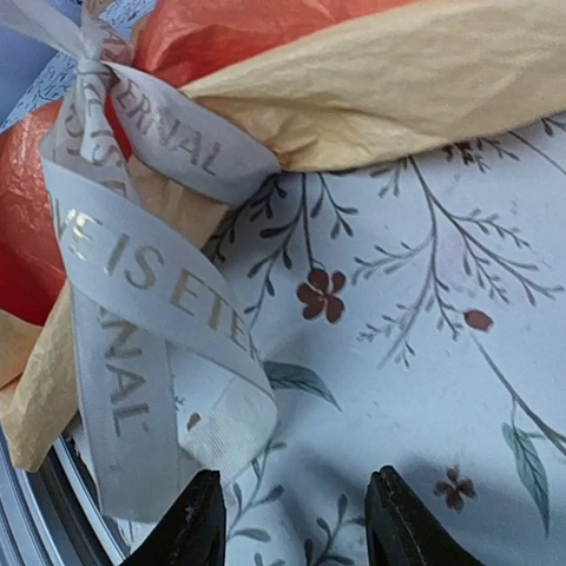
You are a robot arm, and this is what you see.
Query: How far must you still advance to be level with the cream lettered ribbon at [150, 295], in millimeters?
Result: ~9 millimetres
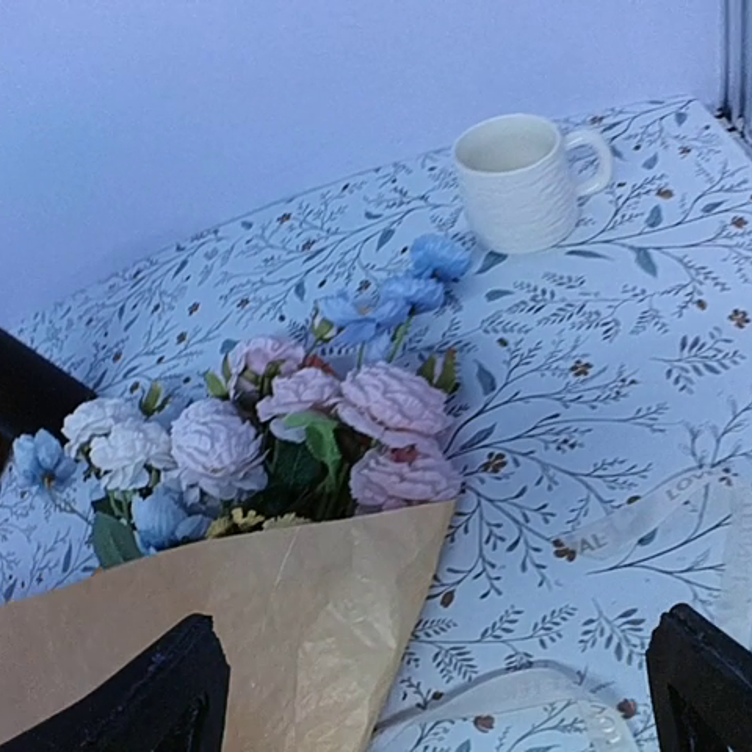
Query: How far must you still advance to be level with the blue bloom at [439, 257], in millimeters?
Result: ~356 millimetres
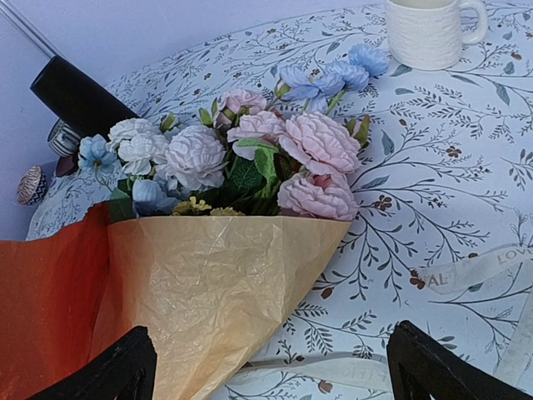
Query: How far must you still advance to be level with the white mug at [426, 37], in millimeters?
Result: ~234 millimetres
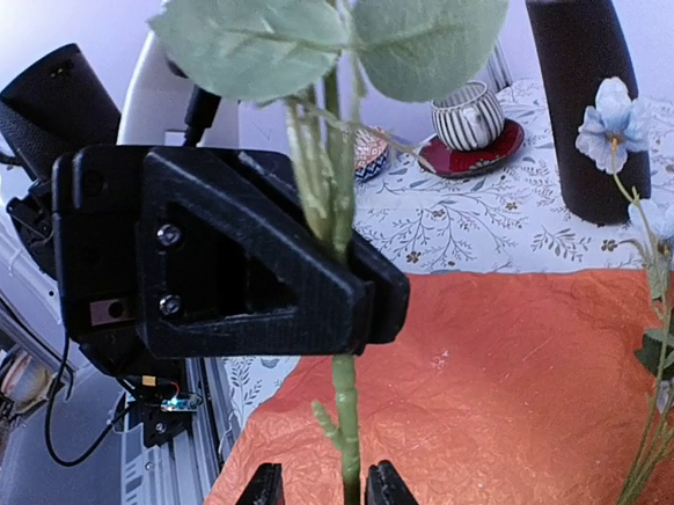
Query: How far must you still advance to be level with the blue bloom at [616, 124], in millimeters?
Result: ~174 millimetres
